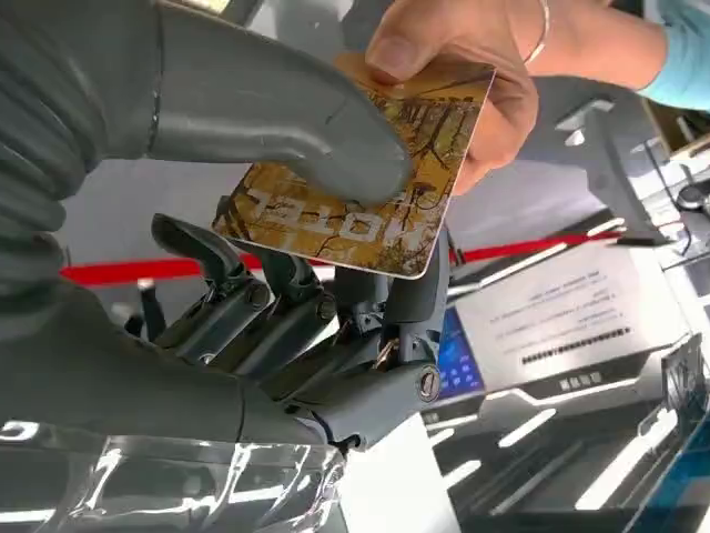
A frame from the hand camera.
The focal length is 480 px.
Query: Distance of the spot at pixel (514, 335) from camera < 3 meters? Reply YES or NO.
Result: NO.
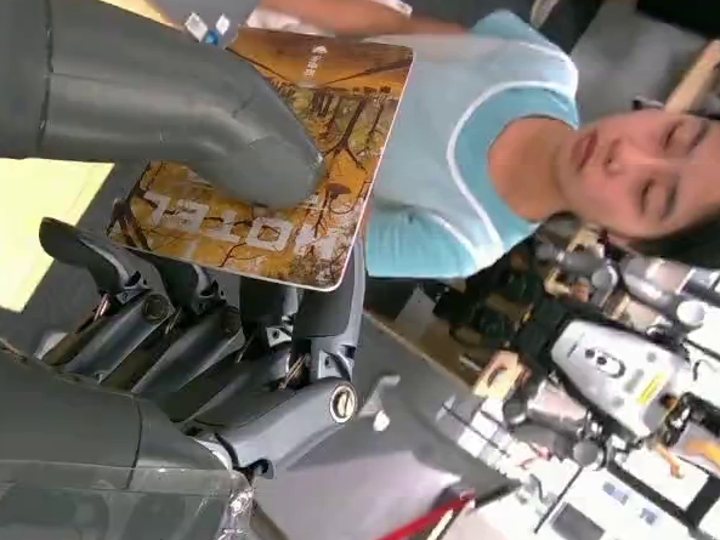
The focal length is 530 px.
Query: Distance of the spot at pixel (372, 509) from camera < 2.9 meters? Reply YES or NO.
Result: NO.
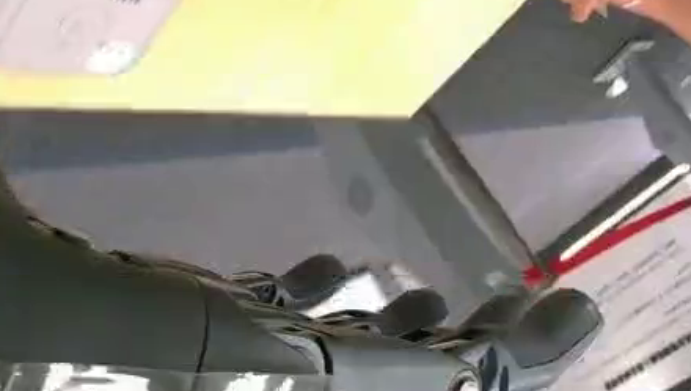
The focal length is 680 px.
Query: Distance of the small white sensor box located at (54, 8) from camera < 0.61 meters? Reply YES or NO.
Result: YES.
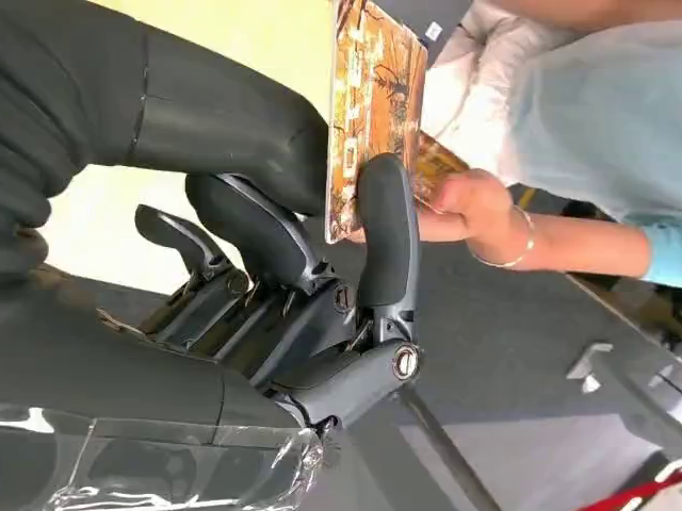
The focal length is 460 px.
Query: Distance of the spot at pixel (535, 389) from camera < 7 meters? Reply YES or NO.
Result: YES.
